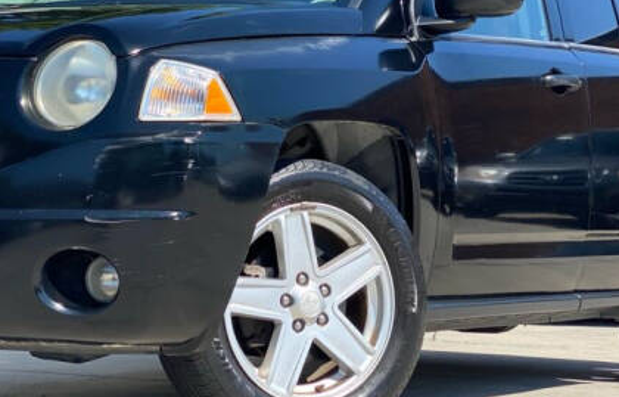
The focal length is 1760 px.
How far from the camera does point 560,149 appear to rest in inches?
231

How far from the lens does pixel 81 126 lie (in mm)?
4369

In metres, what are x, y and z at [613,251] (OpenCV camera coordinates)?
(1.06, 0.18, 6.21)

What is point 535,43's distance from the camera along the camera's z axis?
5.98m

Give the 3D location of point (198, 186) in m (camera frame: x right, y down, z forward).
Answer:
(-0.27, -0.03, 4.34)

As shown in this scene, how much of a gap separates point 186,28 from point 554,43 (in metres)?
1.96

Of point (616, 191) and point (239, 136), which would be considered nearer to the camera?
point (239, 136)

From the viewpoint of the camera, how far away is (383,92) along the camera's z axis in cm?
503

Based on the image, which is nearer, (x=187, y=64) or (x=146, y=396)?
(x=187, y=64)

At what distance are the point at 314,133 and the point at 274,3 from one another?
39cm

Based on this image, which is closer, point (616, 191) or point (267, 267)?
point (267, 267)

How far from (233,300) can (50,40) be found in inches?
32.4

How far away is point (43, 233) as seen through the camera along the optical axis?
4291 millimetres

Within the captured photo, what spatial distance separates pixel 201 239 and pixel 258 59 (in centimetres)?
56

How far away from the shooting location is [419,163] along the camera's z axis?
5.18 metres

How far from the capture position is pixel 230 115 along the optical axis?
4.48 metres

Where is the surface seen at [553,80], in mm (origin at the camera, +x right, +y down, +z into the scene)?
(807, -391, 5887)

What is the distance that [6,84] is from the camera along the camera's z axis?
4436 mm

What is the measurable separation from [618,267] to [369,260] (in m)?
1.66

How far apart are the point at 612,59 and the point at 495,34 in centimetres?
77

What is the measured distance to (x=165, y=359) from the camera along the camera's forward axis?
14.9 feet
